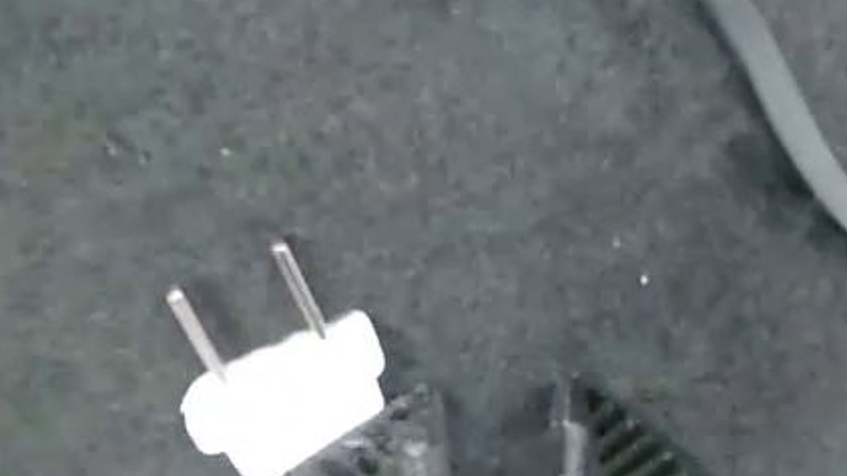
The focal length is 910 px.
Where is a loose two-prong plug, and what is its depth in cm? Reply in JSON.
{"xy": [277, 394], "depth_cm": 11.5}
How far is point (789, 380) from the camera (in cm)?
13.2
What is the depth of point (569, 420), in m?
0.116
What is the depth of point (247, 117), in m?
0.100
